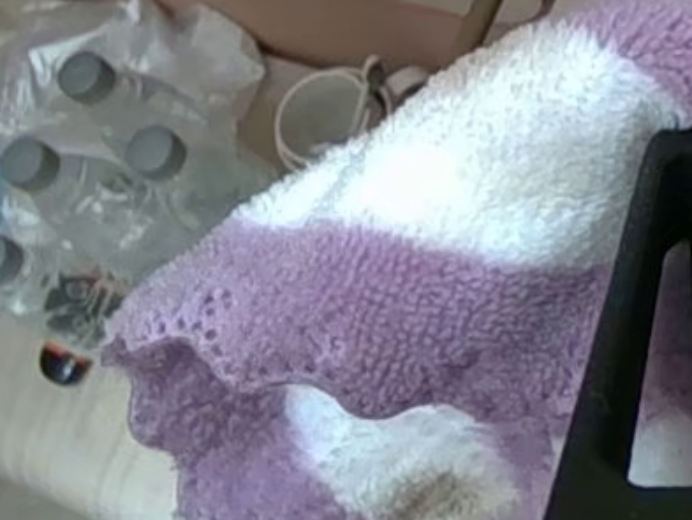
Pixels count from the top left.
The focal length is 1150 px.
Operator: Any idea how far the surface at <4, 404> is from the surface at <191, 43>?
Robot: roughly 13.4 in
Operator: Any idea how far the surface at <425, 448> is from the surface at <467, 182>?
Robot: roughly 1.3 in
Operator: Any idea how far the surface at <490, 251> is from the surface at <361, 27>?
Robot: roughly 31.7 in
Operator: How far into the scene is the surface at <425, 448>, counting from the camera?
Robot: roughly 5.3 in
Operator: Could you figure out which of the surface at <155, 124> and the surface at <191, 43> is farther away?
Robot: the surface at <191, 43>
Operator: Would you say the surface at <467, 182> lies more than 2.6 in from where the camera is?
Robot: yes
